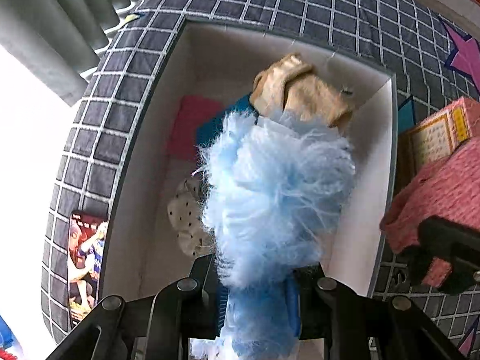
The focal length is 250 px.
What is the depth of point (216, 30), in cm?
20.0
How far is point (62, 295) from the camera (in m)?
0.217
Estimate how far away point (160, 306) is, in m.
0.065
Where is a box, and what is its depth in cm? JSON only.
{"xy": [434, 139], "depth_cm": 18.3}
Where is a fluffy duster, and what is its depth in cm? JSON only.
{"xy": [280, 183], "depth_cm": 6.6}
